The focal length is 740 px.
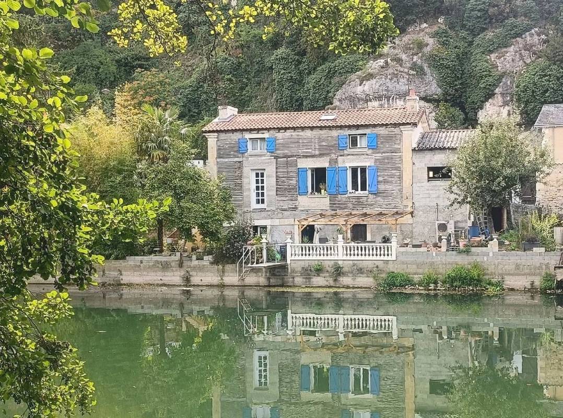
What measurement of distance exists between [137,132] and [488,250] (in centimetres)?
1529

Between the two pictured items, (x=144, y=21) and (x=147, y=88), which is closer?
(x=144, y=21)

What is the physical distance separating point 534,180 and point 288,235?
961 cm

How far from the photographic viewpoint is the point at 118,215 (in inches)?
209

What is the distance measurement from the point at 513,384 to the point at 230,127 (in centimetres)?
2097

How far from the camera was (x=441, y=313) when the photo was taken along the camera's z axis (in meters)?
21.3

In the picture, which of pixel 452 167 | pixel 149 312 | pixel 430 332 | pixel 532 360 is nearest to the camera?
pixel 532 360

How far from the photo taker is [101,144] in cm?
3014

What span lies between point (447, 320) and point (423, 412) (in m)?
8.34

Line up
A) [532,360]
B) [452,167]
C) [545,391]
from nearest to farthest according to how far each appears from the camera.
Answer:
[545,391] < [532,360] < [452,167]

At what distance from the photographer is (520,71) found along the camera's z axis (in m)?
47.1

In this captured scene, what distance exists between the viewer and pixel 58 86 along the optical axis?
13.8 ft

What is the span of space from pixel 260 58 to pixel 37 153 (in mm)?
49308

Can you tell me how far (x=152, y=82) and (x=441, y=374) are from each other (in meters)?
35.2

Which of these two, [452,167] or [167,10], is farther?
[452,167]

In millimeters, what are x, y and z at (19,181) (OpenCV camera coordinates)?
(-1554, -166, 4367)

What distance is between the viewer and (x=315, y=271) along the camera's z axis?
26.9 m

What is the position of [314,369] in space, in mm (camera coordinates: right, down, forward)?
(703, 3394, 15602)

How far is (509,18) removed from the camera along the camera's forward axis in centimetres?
5122

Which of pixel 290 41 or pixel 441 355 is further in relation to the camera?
pixel 290 41

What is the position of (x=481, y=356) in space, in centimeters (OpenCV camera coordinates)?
(441, 325, 1622)

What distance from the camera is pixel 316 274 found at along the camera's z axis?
26.9 meters

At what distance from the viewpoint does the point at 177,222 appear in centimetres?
2742
